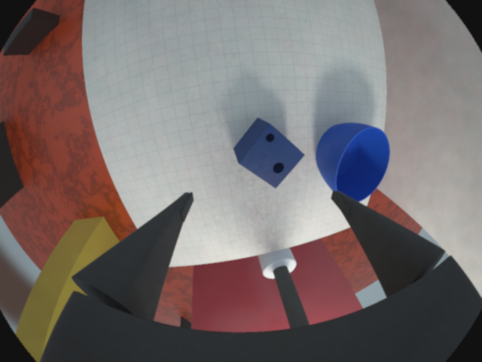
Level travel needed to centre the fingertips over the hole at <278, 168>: 0.04 m
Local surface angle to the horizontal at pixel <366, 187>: 87°
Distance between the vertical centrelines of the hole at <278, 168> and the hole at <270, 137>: 0.04 m
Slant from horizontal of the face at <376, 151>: 84°
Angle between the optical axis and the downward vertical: 29°
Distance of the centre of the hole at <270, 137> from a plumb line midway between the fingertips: 0.03 m
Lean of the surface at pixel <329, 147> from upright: 7°
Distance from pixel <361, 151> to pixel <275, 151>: 0.21 m
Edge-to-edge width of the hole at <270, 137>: 0.01 m
